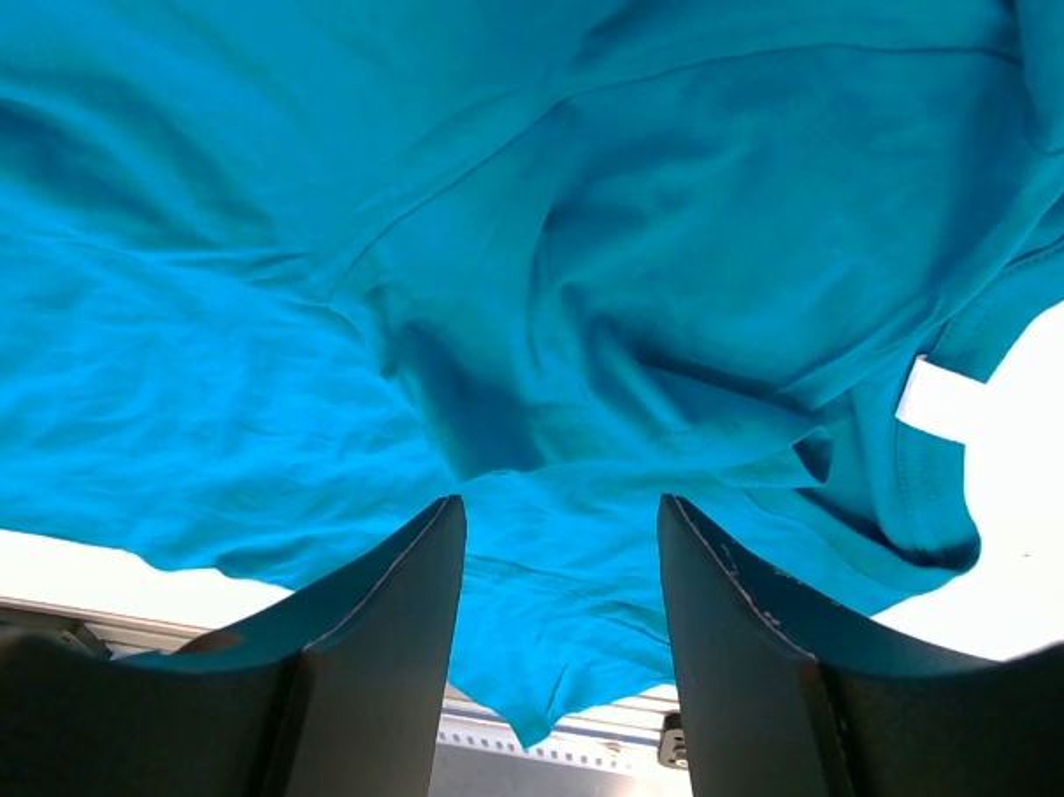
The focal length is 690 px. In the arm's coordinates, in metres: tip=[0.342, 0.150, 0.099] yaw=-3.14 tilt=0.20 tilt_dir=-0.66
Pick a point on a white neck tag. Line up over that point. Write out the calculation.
White neck tag: pixel (941, 404)
Going straight down, the gripper lands at: (600, 309)
Error right in the image ~ 0.107 m
Error up in the image ~ -0.024 m
Image right, in the arm's axes = (cos(yaw), sin(yaw)) = (cos(-3.14), sin(-3.14)) = (-1.000, -0.002)
Image up, in the arm's axes = (-sin(yaw), cos(yaw)) = (0.002, -1.000)
Move = error right * image right + error up * image up = 0.107 * (-1.000, -0.002) + (-0.024) * (0.002, -1.000) = (-0.107, 0.024) m
New position = tip + move = (0.342, 0.150) + (-0.107, 0.024) = (0.235, 0.174) m
Length of the move = sqrt((-0.107)**2 + 0.024**2) = 0.110 m
Lined up before moving (within 0.02 m)? 0.110 >= 0.02, so no
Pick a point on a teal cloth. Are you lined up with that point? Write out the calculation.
Teal cloth: pixel (348, 262)
Going straight down, the gripper lands at: (600, 309)
Error right in the image ~ -0.078 m
Error up in the image ~ 0.008 m
Image right, in the arm's axes = (cos(yaw), sin(yaw)) = (cos(-3.14), sin(-3.14)) = (-1.000, -0.002)
Image up, in the arm's axes = (-sin(yaw), cos(yaw)) = (0.002, -1.000)
Move = error right * image right + error up * image up = -0.078 * (-1.000, -0.002) + 0.008 * (0.002, -1.000) = (0.078, -0.008) m
New position = tip + move = (0.342, 0.150) + (0.078, -0.008) = (0.420, 0.142) m
Length of the move = sqrt(0.078**2 + (-0.008)**2) = 0.078 m
Lined up (within 0.02 m)? 0.078 >= 0.02, so no
